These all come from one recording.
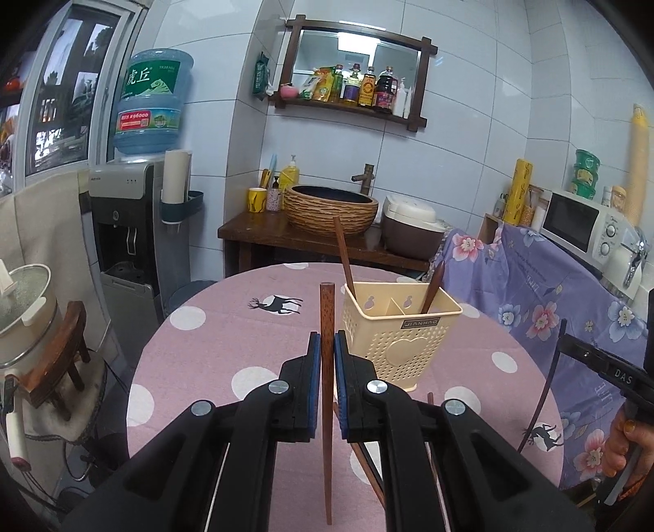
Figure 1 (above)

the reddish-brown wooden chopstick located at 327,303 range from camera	4.5 in
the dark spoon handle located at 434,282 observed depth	12.6 in
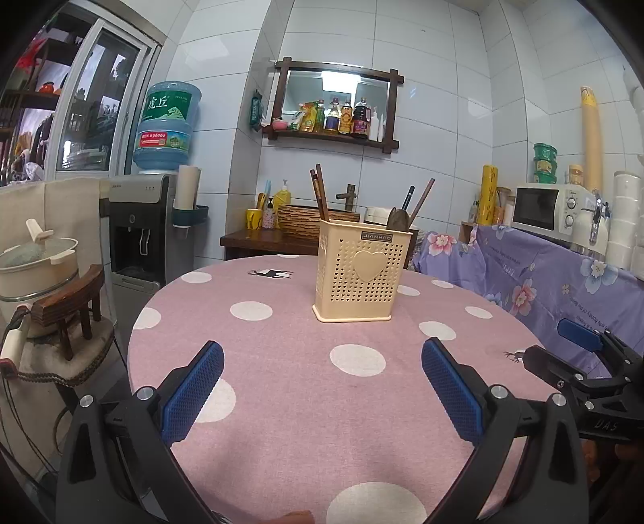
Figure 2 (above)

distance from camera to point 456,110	46.3 in
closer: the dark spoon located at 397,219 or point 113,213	the dark spoon located at 397,219
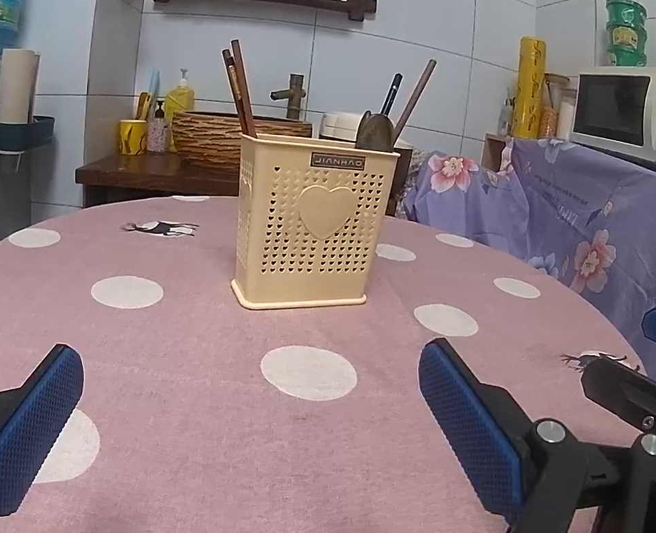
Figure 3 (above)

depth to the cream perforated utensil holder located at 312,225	14.7 in
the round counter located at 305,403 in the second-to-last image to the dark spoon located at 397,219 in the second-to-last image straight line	12.8 in
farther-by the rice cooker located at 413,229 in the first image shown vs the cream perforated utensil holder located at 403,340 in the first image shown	20.7 in
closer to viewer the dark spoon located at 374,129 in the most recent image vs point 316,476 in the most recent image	point 316,476 in the most recent image
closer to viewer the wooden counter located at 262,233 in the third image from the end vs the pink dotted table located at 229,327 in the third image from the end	the pink dotted table
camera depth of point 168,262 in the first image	31.4 in
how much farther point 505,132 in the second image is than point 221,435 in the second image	35.3 in
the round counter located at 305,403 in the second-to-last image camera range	8.5 in
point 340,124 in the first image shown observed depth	42.2 in
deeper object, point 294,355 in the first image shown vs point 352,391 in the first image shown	point 294,355 in the first image shown
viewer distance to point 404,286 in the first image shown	12.6 in
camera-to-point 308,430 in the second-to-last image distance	7.2 in
